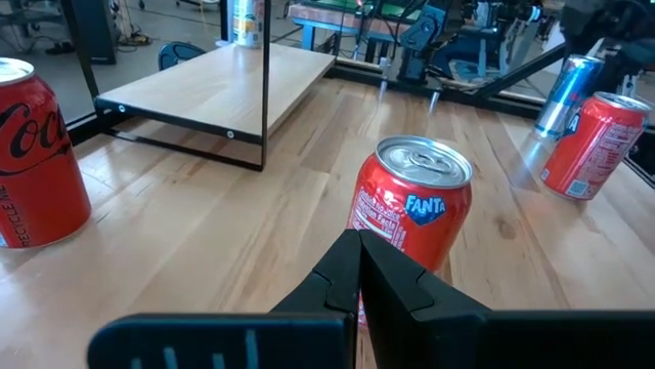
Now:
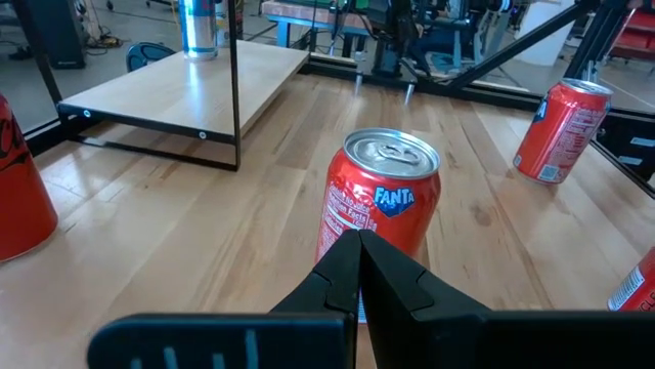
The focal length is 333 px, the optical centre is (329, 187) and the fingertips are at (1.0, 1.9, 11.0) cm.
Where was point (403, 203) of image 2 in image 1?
[434, 212]
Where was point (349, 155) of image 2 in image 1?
[381, 161]
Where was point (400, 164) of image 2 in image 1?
[432, 173]
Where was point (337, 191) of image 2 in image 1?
[367, 196]
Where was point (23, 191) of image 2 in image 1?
[62, 179]
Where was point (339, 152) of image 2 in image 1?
[370, 157]
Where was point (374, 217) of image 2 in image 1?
[403, 225]
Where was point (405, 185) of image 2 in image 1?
[438, 194]
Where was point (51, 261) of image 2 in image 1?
[83, 251]
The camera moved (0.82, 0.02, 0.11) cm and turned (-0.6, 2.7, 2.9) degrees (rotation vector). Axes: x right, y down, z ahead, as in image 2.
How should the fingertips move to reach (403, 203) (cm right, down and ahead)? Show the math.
In image 1: (434, 212)
Lens distortion: small
With the camera's turn undone = (434, 212) rotated by (0.6, -2.7, -2.9) degrees = (418, 203)
Disparity in x = 418 − 403 = 15 px
Pixels from centre = 418 − 329 = 89 px
Depth = (focal length × move right − pixels from centre × move ahead) ÷ disparity = (333 × 0.82 − 89 × 0.11) ÷ 15 = (273.06 − 9.79) ÷ 15 = 263.27 ÷ 15 = 17.6 cm
Right of the camera = (x − centre x) × depth ÷ focal length = (403 − 329) × 17.6 ÷ 333 = 3.9 cm
Down from the camera = (y − centre y) × depth ÷ focal length = (203 − 187) × 17.6 ÷ 333 = 0.8 cm
From the fingertips = (right, down, depth) − fingertips = (3.9, 0.8, 17.6) − (1.0, 1.9, 11.0) = (2.9, -1.1, 6.6) cm
Is that point where the fingertips would close? no
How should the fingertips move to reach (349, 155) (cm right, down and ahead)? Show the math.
In image 1: (381, 161)
Lens distortion: small
With the camera's turn undone = (381, 161) rotated by (0.6, -2.7, -2.9) degrees = (364, 155)
Disparity in x = 364 − 349 = 15 px
Pixels from centre = 364 − 329 = 35 px
Depth = (focal length × move right − pixels from centre × move ahead) ÷ disparity = (333 × 0.82 − 35 × 0.11) ÷ 15 = (273.06 − 3.85) ÷ 15 = 269.21 ÷ 15 = 17.9 cm
Right of the camera = (x − centre x) × depth ÷ focal length = (349 − 329) × 17.9 ÷ 333 = 1.1 cm
Down from the camera = (y − centre y) × depth ÷ focal length = (155 − 187) × 17.9 ÷ 333 = -1.7 cm
From the fingertips = (right, down, depth) − fingertips = (1.1, -1.7, 17.9) − (1.0, 1.9, 11.0) = (0.1, -3.6, 6.9) cm
Is that point where the fingertips would close? no
